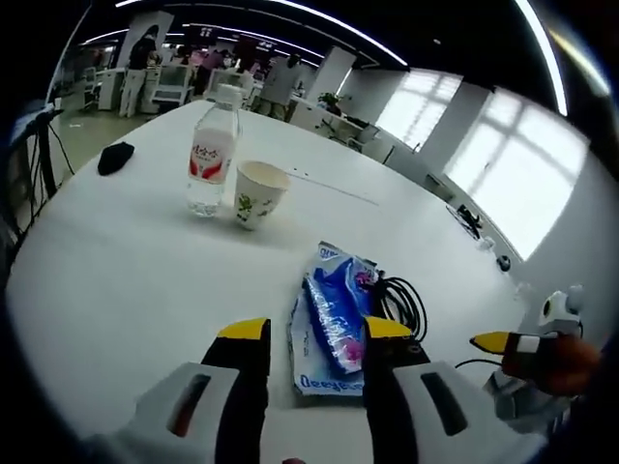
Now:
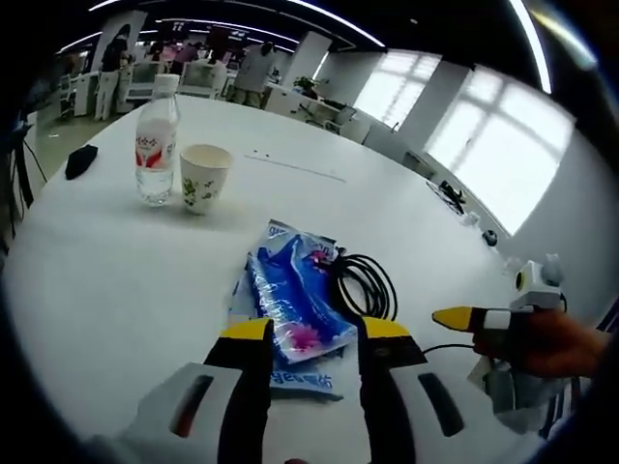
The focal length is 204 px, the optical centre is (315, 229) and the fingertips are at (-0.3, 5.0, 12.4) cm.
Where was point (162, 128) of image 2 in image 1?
[223, 140]
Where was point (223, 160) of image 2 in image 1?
[282, 181]
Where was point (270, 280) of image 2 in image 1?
[327, 299]
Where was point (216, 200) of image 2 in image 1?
[268, 217]
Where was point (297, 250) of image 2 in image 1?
[350, 272]
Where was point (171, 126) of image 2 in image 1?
[233, 139]
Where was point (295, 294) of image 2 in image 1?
[349, 312]
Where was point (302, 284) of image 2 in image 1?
[356, 303]
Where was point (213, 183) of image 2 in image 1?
[271, 202]
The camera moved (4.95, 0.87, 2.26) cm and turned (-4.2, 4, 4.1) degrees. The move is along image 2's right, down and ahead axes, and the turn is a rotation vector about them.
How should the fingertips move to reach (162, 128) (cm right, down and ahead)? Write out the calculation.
Match in image 1: (223, 140)
Lens distortion: too large to triangulate
Depth: about 15.9 cm
Right of the camera: about -17.2 cm
Down from the camera: about -11.4 cm
Offset = (right, down, depth) - fingertips = (-17.2, -11.4, 15.9) - (-0.3, 5.0, 12.4) = (-16.9, -16.4, 3.5) cm
If I closed now, would that point be between the fingertips? no
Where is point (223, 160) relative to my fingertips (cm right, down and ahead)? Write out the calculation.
Match in image 1: (282, 181)
Lens distortion: too large to triangulate
Depth: about 24.0 cm
Right of the camera: about -12.1 cm
Down from the camera: about -9.1 cm
Offset = (right, down, depth) - fingertips = (-12.1, -9.1, 24.0) - (-0.3, 5.0, 12.4) = (-11.8, -14.1, 11.6) cm
If I closed now, would that point be between the fingertips? no
